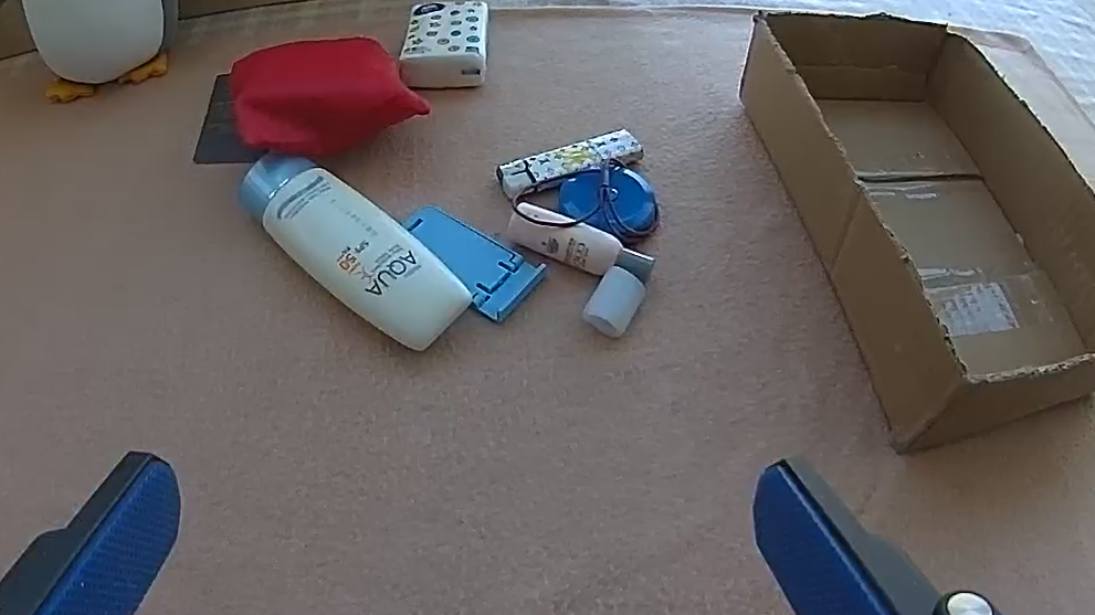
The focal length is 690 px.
**Question:** camera frame: the location of the dotted tissue pack seen at column 448, row 45 relative to the white AQUA sunscreen bottle seen at column 362, row 261, as left/right, up/down, forward/back distances? Round it.
**Answer:** Right: 4 cm, up: 14 cm and forward: 10 cm.

**Question:** Relative to the red pouch seen at column 318, row 95, where is the white AQUA sunscreen bottle seen at column 362, row 261 along the camera's left/right, up/down and forward/back axes? Round it.
**Answer:** Right: 3 cm, down: 9 cm and back: 4 cm.

**Question:** From the open cardboard box seen at column 948, row 216, is the red pouch down or up in the frame?
**Answer:** Up.

**Question:** Which way along the image's horizontal axis does the small pink-and-white tube seen at column 567, row 250 need to go to meet the red pouch? Reply with left or right.
**Answer:** Left.

